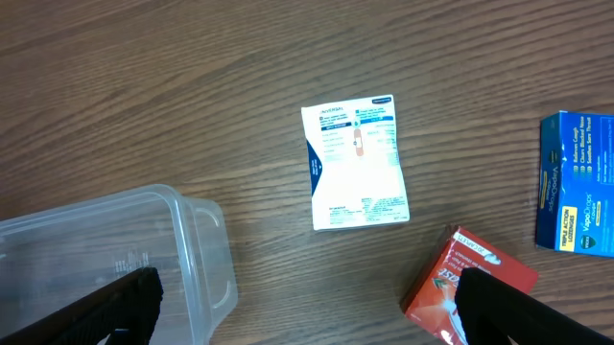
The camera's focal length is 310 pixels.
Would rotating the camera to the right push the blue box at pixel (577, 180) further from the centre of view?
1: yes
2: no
2: no
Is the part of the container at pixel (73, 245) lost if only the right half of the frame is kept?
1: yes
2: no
1: yes
